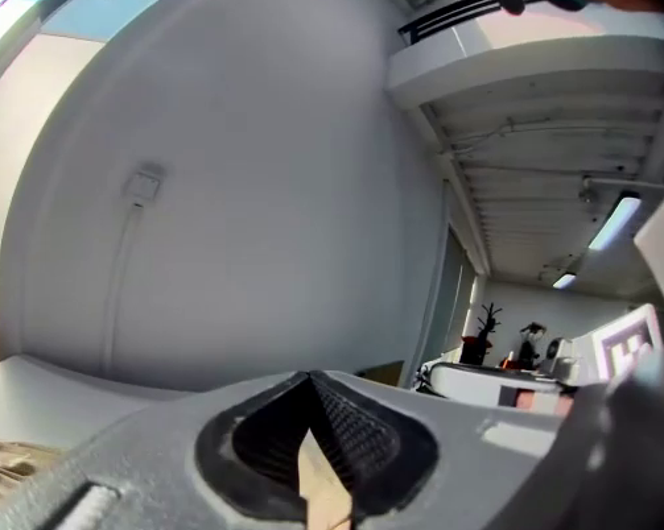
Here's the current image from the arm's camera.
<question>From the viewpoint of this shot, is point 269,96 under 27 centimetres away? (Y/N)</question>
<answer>N.</answer>
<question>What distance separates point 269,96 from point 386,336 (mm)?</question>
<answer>About 1330 millimetres apart.</answer>
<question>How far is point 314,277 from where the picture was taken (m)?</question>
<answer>Close to 0.758 metres.</answer>
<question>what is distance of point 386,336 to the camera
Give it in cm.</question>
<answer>Looks like 118.6 centimetres.</answer>
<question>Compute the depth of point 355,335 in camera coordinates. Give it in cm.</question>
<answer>I'd say 96.6 centimetres.</answer>
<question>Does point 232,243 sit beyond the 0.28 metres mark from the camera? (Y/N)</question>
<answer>Y.</answer>
